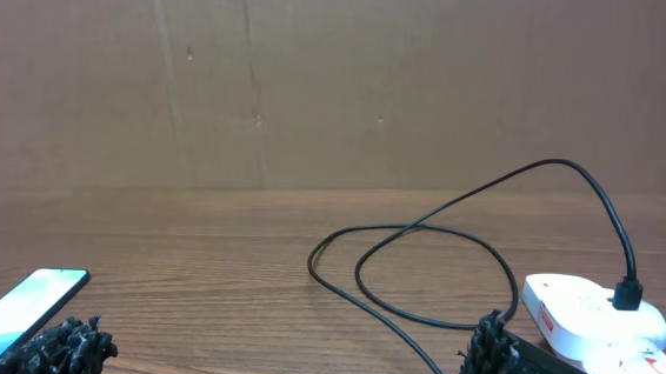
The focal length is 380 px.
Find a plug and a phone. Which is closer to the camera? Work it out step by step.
Plug: at (627, 292), depth ≈ 25.7 cm
Phone: at (13, 319), depth ≈ 38.6 cm
Compare the depths: 25.7 < 38.6
Closer: plug
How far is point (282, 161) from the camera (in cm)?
63.2
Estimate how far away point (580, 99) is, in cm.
51.3
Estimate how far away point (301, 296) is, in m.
0.39
